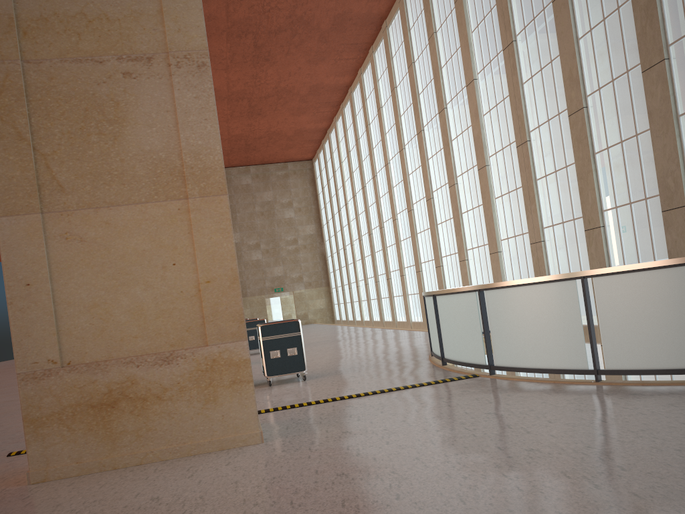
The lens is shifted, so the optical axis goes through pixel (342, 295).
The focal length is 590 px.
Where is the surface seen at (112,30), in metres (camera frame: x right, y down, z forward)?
(-3.17, -3.66, 8.16)

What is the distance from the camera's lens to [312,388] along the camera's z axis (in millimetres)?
13112

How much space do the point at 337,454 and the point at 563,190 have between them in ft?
48.6

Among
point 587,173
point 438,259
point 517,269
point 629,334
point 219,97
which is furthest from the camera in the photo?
point 219,97

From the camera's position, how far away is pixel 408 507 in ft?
16.4

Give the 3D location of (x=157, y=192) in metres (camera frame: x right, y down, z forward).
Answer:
(-2.56, -1.43, 8.19)

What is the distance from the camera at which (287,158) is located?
61175 mm

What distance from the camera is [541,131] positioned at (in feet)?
64.8

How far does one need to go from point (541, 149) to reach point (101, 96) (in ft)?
51.2

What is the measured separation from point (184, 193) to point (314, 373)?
28.1 feet

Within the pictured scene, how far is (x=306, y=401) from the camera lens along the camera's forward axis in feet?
37.5

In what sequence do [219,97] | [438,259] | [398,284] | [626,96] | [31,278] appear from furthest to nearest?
1. [219,97]
2. [398,284]
3. [438,259]
4. [626,96]
5. [31,278]

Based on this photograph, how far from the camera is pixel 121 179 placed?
811cm

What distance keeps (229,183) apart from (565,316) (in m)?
55.7

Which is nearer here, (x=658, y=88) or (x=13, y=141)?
(x=13, y=141)

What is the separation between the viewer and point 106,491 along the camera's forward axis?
686cm

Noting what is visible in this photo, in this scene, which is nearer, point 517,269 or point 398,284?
point 517,269

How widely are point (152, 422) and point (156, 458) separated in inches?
18.7

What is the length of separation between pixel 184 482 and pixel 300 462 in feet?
4.38

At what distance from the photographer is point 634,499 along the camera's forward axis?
178 inches

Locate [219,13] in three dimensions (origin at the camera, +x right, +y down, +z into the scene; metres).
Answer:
(-6.34, -14.47, 30.39)

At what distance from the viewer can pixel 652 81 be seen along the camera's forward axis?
1443 cm

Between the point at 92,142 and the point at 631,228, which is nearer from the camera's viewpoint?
the point at 92,142
